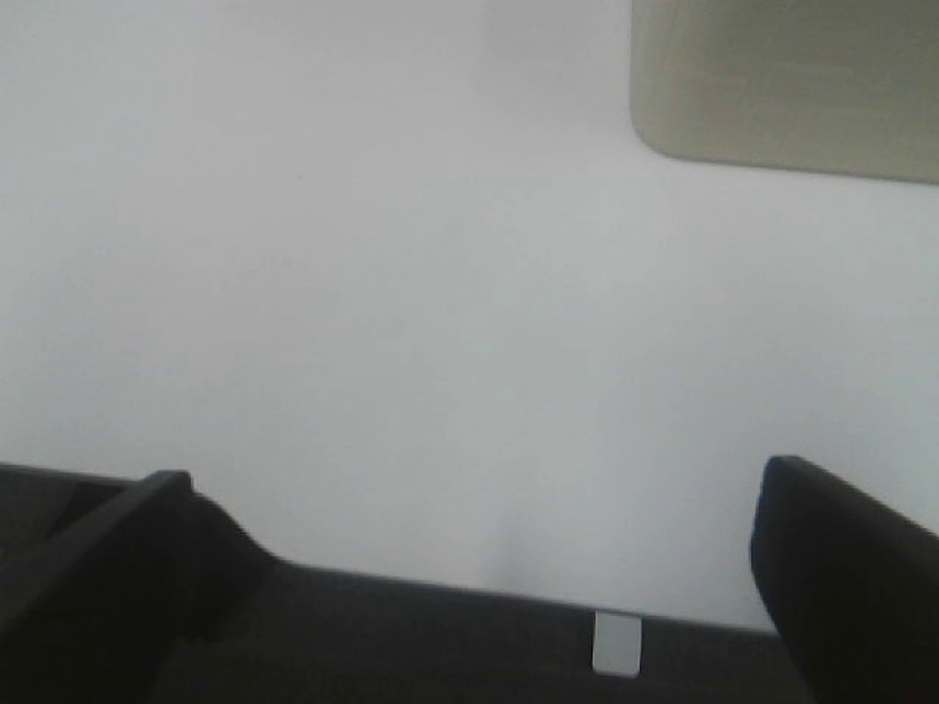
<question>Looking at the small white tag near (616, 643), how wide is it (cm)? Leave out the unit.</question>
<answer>1.9</answer>
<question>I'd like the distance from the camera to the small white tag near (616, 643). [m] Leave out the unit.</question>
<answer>0.298</answer>
